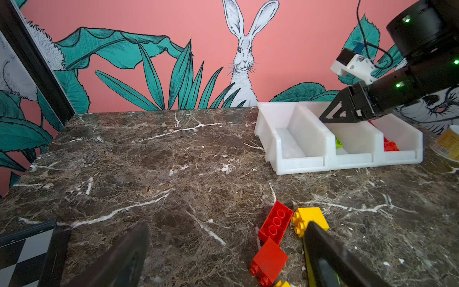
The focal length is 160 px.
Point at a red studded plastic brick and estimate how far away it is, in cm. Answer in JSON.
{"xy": [273, 229], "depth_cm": 24.7}
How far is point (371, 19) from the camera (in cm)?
50.1
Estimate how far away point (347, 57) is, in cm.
32.9
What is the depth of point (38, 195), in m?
0.284
